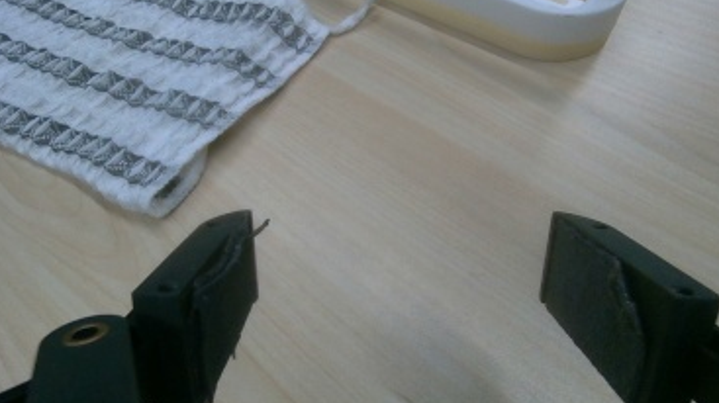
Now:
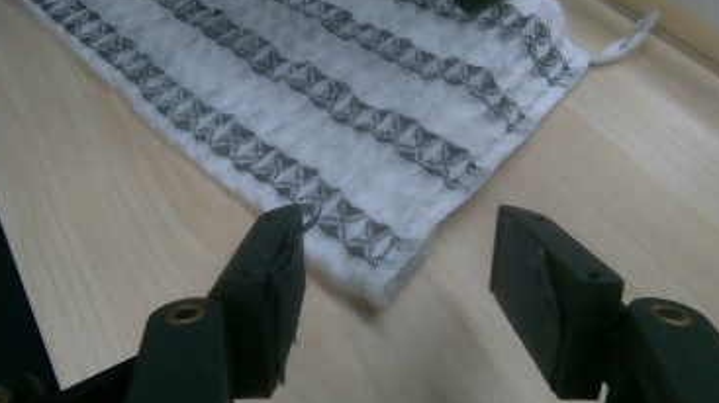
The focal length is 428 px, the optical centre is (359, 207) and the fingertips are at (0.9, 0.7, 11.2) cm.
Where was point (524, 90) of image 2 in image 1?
[274, 59]
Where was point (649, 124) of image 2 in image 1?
[376, 67]
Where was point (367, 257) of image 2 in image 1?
[142, 183]
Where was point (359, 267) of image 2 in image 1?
[135, 190]
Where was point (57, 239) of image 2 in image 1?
out of view
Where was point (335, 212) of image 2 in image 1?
[122, 160]
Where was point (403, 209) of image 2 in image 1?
[171, 148]
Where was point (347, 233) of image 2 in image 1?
[131, 173]
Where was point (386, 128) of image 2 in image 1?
[163, 100]
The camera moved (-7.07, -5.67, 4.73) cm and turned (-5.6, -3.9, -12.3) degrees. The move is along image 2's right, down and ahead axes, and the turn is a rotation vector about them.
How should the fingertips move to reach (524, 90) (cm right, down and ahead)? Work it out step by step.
In image 1: (274, 59)
Lens distortion: small
Without the rotation = (274, 59) rotated by (5.6, 3.9, 12.3) degrees = (340, 0)
Parallax in x = 340 - 524 = -184 px
Pixels from centre = 340 - 359 = -19 px
Depth = (focal length * move right - pixels from centre * move ahead) / parallax = (428 * (-7.07) - (-19) * 4.73) / (-184) = (-3025.96 - (-89.87)) / (-184) = -2936.09 / (-184) = 16.0 cm
Right of the camera = (x - centre x) * depth / focal length = (524 - 359) * 16.0 / 428 = 6.2 cm
Down from the camera = (y - centre y) * depth / focal length = (90 - 207) * 16.0 / 428 = -4.4 cm
Offset = (right, down, depth) - fingertips = (6.2, -4.4, 16.0) - (0.9, 0.7, 11.2) = (5.3, -5.1, 4.8) cm
Between the fingers? no
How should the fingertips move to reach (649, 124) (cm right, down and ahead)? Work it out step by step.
In image 1: (376, 67)
Lens distortion: small
Without the rotation = (376, 67) rotated by (5.6, 3.9, 12.3) degrees = (442, 29)
Parallax in x = 442 - 649 = -207 px
Pixels from centre = 442 - 359 = 83 px
Depth = (focal length * move right - pixels from centre * move ahead) / parallax = (428 * (-7.07) - 83 * 4.73) / (-207) = (-3025.96 - 392.59) / (-207) = -3418.55 / (-207) = 16.5 cm
Right of the camera = (x - centre x) * depth / focal length = (649 - 359) * 16.5 / 428 = 11.2 cm
Down from the camera = (y - centre y) * depth / focal length = (124 - 207) * 16.5 / 428 = -3.2 cm
Offset = (right, down, depth) - fingertips = (11.2, -3.2, 16.5) - (0.9, 0.7, 11.2) = (10.3, -3.9, 5.3) cm
Between the fingers? no
